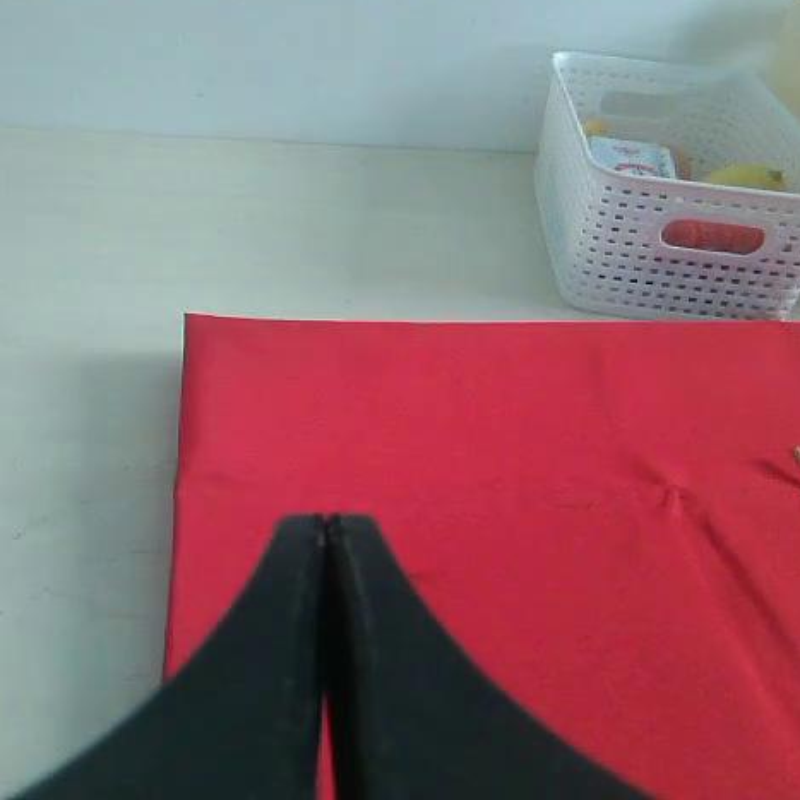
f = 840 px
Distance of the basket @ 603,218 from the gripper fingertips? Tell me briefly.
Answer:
Measured from the fingertips, the basket @ 603,218 is 38.3 centimetres away.
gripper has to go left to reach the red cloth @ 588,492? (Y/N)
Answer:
N
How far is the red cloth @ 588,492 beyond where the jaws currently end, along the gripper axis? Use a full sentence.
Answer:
The red cloth @ 588,492 lies ahead of the gripper tips, along the gripper axis, by 21.3 centimetres.
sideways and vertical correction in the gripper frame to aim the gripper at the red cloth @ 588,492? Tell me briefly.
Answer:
Shift 11.0 centimetres to the right and 11.0 centimetres down.
